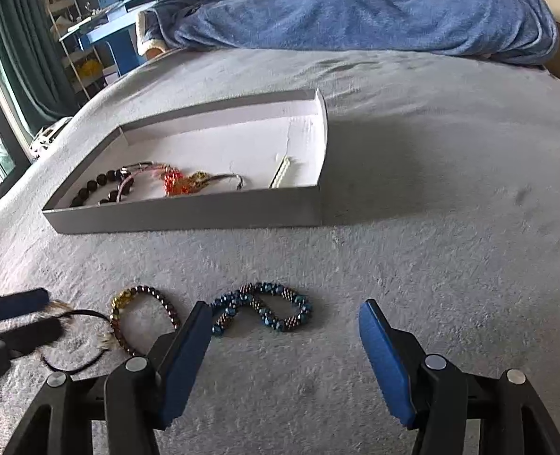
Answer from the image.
Input: am i right that pixel (x=91, y=144) is further from camera than pixel (x=457, y=46)
Return JSON.
Output: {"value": false}
Input: Compared with pixel (x=520, y=228), is pixel (x=49, y=251) farther from the camera? Return JSON.
Output: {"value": true}
Input: What is the depth value of pixel (x=271, y=107)? I need it in inches. Return JSON.
Output: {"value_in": 13.0}
Input: What distance separates pixel (x=473, y=25) from the camera? I need it in inches. Return JSON.
Output: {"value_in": 19.3}
Input: distance pixel (x=450, y=247) and pixel (x=520, y=228)
I need it in inches. Return JSON.
Output: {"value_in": 2.9}
Input: Depth reading at pixel (x=450, y=247)? I need it in inches. Return JSON.
Output: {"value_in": 6.9}
Input: How far are pixel (x=49, y=251) and pixel (x=457, y=46) from each other? I need it in inches. Return JSON.
Output: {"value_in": 36.6}
Input: How far does pixel (x=91, y=144) sit from pixel (x=271, y=107)? I need it in inches. Return JSON.
Output: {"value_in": 13.4}
